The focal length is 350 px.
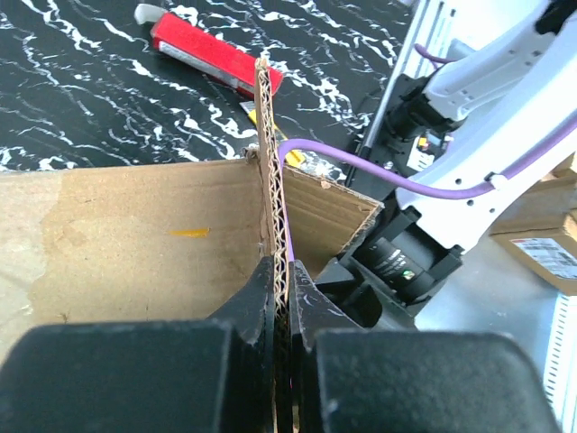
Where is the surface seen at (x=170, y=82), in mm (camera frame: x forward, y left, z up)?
(530, 181, 208)

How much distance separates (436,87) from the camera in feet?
1.507

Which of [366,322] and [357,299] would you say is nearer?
[366,322]

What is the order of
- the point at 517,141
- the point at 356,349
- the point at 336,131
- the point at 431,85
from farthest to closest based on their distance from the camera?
the point at 336,131
the point at 431,85
the point at 517,141
the point at 356,349

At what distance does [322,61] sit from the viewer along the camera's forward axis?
0.610 meters

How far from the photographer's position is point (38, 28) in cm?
49.2

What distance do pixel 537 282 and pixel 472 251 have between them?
15.4 centimetres

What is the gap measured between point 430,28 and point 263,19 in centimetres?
34.2

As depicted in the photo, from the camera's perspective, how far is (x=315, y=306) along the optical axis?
0.094m

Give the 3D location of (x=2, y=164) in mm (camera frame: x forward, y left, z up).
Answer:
(450, 372, 71)

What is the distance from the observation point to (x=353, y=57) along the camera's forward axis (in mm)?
630

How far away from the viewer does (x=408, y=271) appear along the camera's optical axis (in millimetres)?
281

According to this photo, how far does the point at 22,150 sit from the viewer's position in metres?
0.460

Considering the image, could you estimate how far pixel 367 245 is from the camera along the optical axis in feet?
0.920

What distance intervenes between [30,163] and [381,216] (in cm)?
45.7

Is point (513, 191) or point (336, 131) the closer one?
point (513, 191)

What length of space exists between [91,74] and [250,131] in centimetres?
23.9

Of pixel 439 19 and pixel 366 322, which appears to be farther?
pixel 439 19

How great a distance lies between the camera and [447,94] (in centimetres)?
44.6

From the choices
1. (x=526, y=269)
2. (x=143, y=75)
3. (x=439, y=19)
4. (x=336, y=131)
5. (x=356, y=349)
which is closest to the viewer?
(x=356, y=349)

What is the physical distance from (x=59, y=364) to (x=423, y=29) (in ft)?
2.665

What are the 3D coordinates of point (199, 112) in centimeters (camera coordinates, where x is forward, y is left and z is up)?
(53.4, 13.7, 16.4)

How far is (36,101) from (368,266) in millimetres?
492
